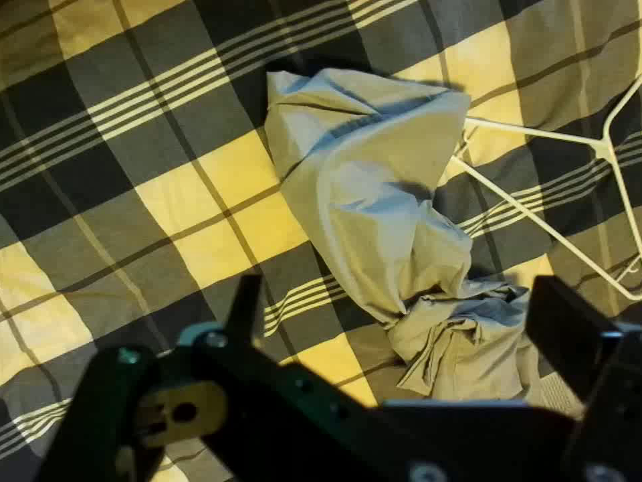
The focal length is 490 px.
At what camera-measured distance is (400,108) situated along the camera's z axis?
55.2 cm

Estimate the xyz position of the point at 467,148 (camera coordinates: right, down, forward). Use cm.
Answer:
(18.1, -11.5, 61.8)

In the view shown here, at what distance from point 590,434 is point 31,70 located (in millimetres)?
600

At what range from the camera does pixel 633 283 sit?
2.290ft

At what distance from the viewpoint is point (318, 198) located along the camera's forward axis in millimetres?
525

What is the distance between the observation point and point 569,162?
0.637m

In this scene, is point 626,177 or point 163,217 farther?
point 626,177

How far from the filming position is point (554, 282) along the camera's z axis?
152 mm

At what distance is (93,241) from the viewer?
58.5cm

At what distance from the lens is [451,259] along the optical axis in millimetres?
561

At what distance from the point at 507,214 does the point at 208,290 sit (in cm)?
40.4

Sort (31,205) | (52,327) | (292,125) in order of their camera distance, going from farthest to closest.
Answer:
(52,327) → (31,205) → (292,125)

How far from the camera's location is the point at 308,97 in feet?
1.682

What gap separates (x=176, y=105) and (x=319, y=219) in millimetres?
204

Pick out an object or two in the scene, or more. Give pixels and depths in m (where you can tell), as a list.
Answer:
- crumpled grey cloth [370,181]: 0.556 m
- white plastic hanger [628,201]
- plaid bed cover [184,195]: 0.579 m

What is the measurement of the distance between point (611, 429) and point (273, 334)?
0.610 m

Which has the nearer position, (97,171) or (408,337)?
(97,171)

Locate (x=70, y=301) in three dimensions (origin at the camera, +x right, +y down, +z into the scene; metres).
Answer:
(-0.320, 0.077, 0.614)
